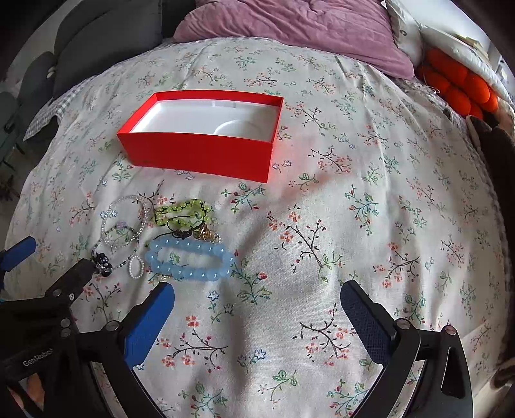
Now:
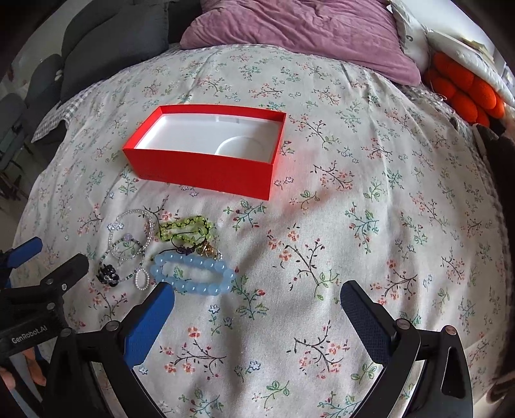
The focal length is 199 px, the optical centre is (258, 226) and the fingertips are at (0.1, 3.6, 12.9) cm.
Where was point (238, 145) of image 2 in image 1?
[236, 128]
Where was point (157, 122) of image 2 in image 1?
[152, 108]
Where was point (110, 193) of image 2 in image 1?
[104, 181]
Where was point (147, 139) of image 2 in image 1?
[142, 124]
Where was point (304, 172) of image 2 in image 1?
[302, 156]
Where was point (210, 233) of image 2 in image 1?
[208, 215]
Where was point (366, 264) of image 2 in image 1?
[368, 246]
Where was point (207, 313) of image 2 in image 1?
[206, 301]
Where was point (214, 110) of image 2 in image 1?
[211, 95]
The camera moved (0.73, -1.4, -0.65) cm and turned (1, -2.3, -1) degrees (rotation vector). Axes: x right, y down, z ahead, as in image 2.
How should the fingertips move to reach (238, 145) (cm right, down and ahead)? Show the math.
Match in image 1: (236, 128)
Lens distortion: too large to triangulate
Estimated depth ≈ 20.6 cm
Right of the camera ≈ -2.1 cm
Down from the camera ≈ -9.0 cm
From the fingertips = (right, down, depth) − fingertips = (-2.1, -9.0, 20.6) − (0.1, 3.6, 12.9) = (-2.2, -12.6, 7.7) cm
Between the fingers? no
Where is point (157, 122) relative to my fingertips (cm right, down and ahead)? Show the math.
Match in image 1: (152, 108)
Lens distortion: too large to triangulate
Estimated depth ≈ 21.9 cm
Right of the camera ≈ -13.8 cm
Down from the camera ≈ -14.2 cm
From the fingertips = (right, down, depth) − fingertips = (-13.8, -14.2, 21.9) − (0.1, 3.6, 12.9) = (-13.9, -17.8, 9.0) cm
Between the fingers? no
